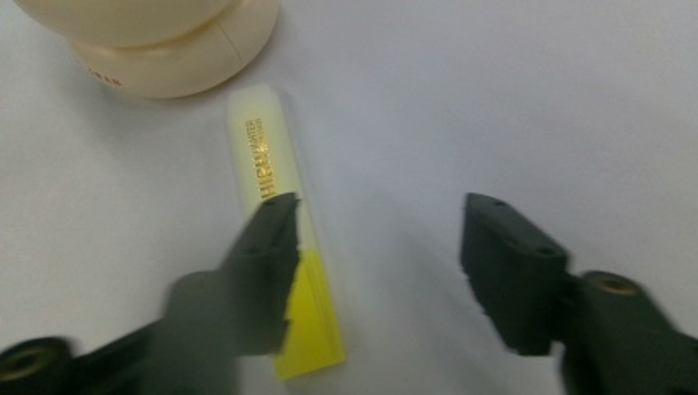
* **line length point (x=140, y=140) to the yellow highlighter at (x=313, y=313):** 0.12 m
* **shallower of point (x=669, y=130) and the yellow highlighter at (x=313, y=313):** the yellow highlighter at (x=313, y=313)
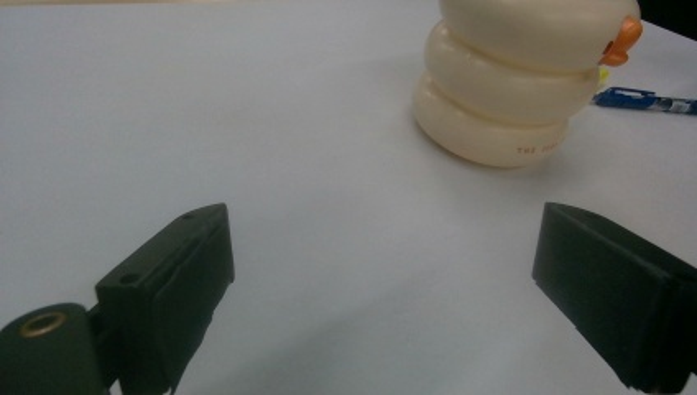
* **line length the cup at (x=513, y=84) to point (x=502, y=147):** 0.04 m
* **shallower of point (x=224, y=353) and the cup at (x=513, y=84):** point (x=224, y=353)
